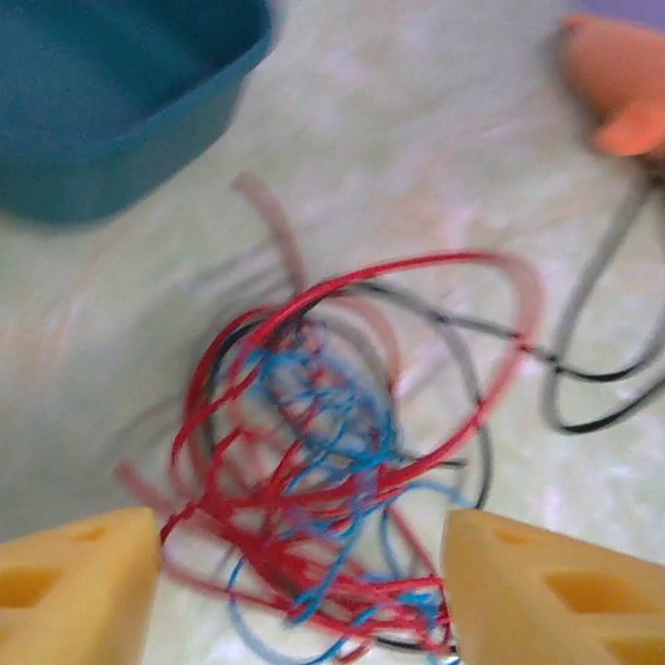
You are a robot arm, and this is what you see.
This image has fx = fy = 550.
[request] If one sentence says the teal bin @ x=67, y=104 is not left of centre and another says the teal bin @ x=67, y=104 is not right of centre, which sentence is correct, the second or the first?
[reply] the second
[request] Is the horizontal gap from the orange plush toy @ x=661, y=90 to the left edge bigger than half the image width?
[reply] yes
